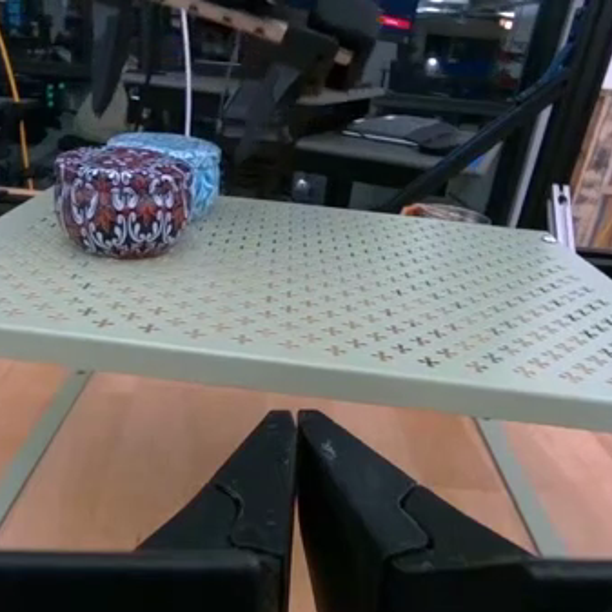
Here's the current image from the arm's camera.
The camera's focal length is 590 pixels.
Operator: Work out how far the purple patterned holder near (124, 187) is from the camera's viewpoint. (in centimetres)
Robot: Maybe 23.5 centimetres.
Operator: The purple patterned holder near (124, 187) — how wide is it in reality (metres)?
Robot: It's about 0.057 metres across.
